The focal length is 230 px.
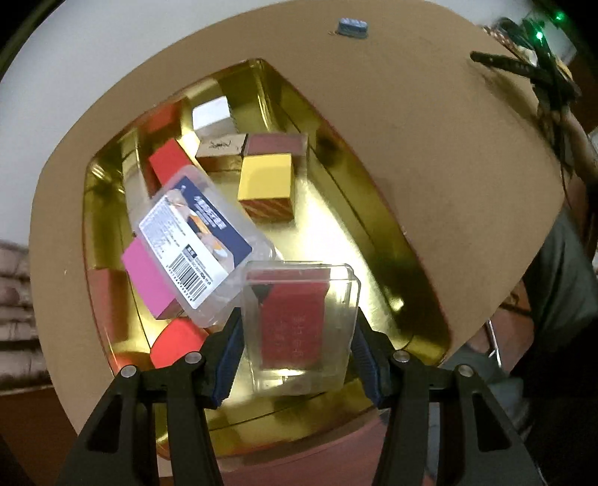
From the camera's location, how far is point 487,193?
137mm

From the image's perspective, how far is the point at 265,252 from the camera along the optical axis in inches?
4.48

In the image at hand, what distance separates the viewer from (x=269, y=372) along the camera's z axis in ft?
0.313

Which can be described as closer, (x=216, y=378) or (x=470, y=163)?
(x=216, y=378)

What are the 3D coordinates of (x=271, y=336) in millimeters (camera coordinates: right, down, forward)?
(-10, 37, 92)

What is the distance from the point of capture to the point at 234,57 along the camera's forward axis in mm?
193

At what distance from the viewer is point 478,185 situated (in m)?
0.138

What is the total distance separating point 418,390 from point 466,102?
264mm

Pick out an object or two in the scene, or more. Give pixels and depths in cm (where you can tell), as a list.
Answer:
- clear labelled case (197, 243)
- green light (539, 35)
- gold-lined tin (355, 209)
- yellow block (265, 183): 12.4 cm
- small blue tin (353, 26)
- pink block (149, 276): 12.3 cm

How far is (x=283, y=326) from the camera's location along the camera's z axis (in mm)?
91

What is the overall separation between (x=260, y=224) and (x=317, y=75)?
0.155 m

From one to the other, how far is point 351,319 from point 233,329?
0.164 feet

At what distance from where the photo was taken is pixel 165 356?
110 mm

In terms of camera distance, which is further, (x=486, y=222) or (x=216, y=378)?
(x=486, y=222)

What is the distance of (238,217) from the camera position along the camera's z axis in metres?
0.119

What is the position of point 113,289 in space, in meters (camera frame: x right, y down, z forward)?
(-0.138, 0.030, 0.132)

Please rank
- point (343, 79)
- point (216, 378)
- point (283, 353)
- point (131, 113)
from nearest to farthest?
point (216, 378) → point (283, 353) → point (343, 79) → point (131, 113)

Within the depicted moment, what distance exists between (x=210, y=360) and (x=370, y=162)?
0.500ft
